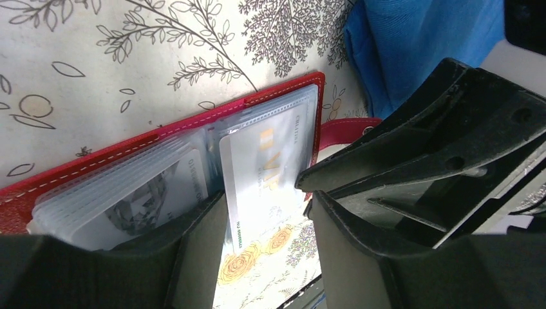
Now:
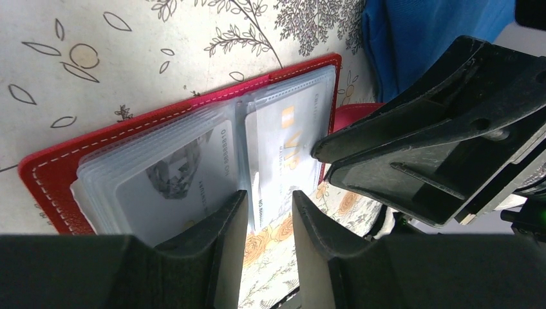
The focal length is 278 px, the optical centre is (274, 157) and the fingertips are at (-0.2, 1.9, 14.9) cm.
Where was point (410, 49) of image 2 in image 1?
[396, 62]
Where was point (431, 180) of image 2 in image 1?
[410, 214]
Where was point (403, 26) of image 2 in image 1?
[388, 39]
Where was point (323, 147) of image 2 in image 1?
[305, 180]
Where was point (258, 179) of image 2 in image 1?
[235, 202]
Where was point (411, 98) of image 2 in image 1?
[393, 127]
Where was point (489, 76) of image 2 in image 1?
[474, 103]
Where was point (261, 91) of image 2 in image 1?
[235, 117]
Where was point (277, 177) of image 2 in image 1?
[256, 198]
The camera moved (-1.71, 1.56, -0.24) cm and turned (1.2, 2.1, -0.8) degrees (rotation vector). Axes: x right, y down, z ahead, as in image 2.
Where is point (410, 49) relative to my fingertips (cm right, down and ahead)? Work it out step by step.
In image 1: (396, 62)
Lens distortion: small
Without the rotation = (396, 62) rotated by (-1.2, -2.1, 0.8) degrees = (384, 71)
Shift in x = 384 - 410 = -26 px
Pixels from centre = 384 - 274 = 110 px
Depth = (focal length * move right - pixels from centre * move ahead) / shift = (278 * (-1.71) - 110 * (-0.24)) / (-26) = (-475.38 - (-26.4)) / (-26) = -448.98 / (-26) = 17.3 cm
Right of the camera ~ 8.6 cm
Down from the camera ~ -6.8 cm
From the fingertips = (right, down, depth) - fingertips = (8.6, -6.8, 17.3) - (-0.2, 1.9, 14.9) = (8.8, -8.7, 2.4) cm
Is that point where the fingertips would close? no
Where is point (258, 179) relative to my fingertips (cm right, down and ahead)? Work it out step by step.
In image 1: (235, 202)
Lens distortion: small
Without the rotation = (235, 202) rotated by (-1.2, -2.1, 0.8) degrees = (224, 208)
Shift in x = 224 - 258 = -34 px
Pixels from centre = 224 - 274 = -50 px
Depth = (focal length * move right - pixels from centre * move ahead) / shift = (278 * (-1.71) - (-50) * (-0.24)) / (-34) = (-475.38 - 12) / (-34) = -487.38 / (-34) = 14.3 cm
Right of the camera = (x - centre x) * depth / focal length = (258 - 274) * 14.3 / 278 = -0.8 cm
Down from the camera = (y - centre y) * depth / focal length = (179 - 157) * 14.3 / 278 = 1.1 cm
From the fingertips = (right, down, depth) - fingertips = (-0.8, 1.1, 14.3) - (-0.2, 1.9, 14.9) = (-0.6, -0.8, -0.6) cm
Is that point where the fingertips would close? yes
